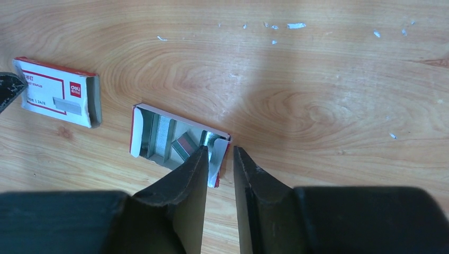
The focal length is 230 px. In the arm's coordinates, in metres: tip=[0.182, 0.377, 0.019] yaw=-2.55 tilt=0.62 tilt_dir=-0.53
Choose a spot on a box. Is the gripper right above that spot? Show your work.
Box: at (61, 93)
Spot straight below the gripper: (213, 153)
Offset right in the picture ≈ -0.112 m
Offset up in the picture ≈ 0.036 m
Picture right, in the arm's axes = (cos(yaw), sin(yaw)) = (cos(-2.55), sin(-2.55)) = (-0.830, -0.558)
Picture up, in the arm's axes = (-sin(yaw), cos(yaw)) = (0.558, -0.830)
Move = offset right × picture right + offset up × picture up = -0.112 × (-0.830, -0.558) + 0.036 × (0.558, -0.830) = (0.113, 0.033) m
New position = tip + move = (0.182, 0.377) + (0.113, 0.033) = (0.295, 0.410) m
Length of the move = √(0.113² + 0.033²) = 0.118 m
Lined up (within 0.02 m)? 0.118 ≥ 0.02, so no
